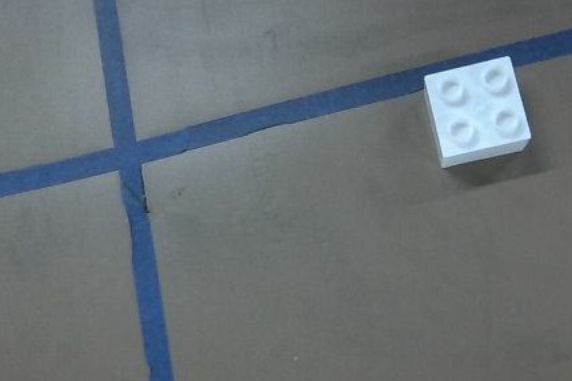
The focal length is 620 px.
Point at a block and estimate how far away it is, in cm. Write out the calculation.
Pixel: (478, 113)
Edge pixels: (430, 122), (522, 101)
Size in pixels = √((522 − 430)² + (122 − 101)²) = 94 px
Physical size ≈ 3.3 cm
Distance from the camera = focal length × physical size / size in pixels = 620 × 3.3 / 94 = 21.8 cm
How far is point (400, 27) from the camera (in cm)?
25.3
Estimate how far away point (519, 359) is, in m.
0.224
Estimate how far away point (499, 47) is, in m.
0.247
